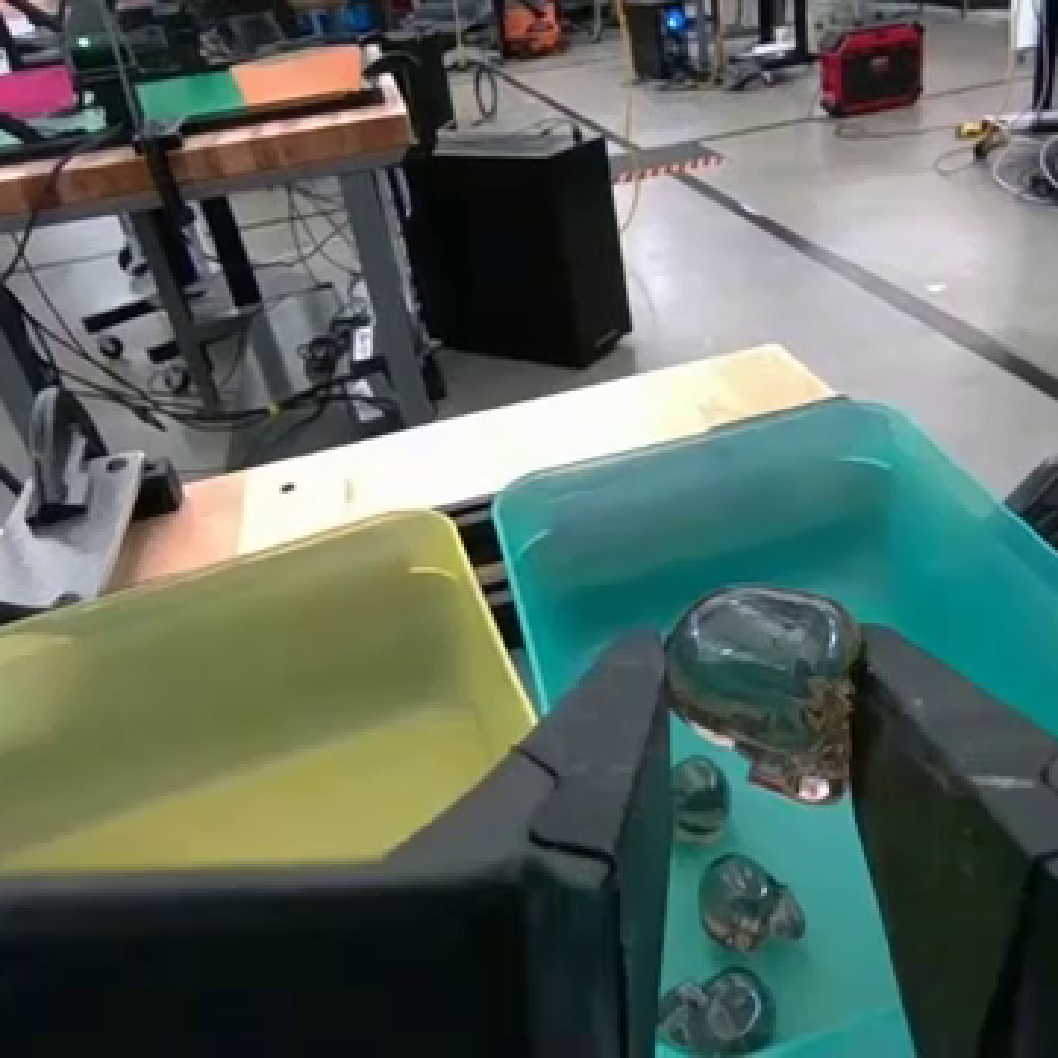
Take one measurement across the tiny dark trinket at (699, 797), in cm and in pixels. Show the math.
Physical size ≈ 2.1 cm
Opposite edges: (699, 756), (699, 841)
Size in the image = 841 - 756 = 85 px
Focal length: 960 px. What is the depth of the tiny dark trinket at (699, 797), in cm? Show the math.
Depth = focal length × physical size / size in the image = 960 × 2.1 / 85 = 23.7 cm
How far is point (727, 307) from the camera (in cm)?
285.9
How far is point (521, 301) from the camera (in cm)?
256.1
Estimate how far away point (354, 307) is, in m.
2.625
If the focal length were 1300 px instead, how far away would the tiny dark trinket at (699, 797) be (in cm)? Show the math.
Depth = focal length × physical size / size in the image = 1300 × 2.1 / 85 = 32.1 cm
